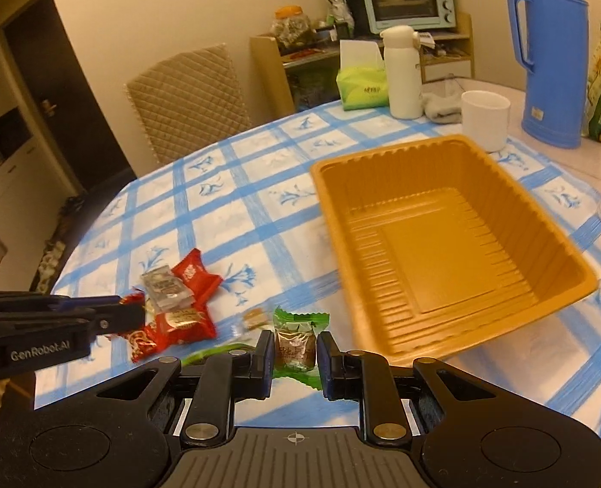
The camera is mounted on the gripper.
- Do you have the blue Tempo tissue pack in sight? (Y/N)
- N
- Point to a green tissue pack.
- <362, 83>
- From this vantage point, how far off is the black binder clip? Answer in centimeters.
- No black binder clip in this image
- What's the range from the camera to the point at <64, 49>? Answer in centimeters.
- Roughly 187.3 cm
- distance camera the green wrapped snack near <298, 338>
Answer in centimeters.
- Roughly 12.8 cm
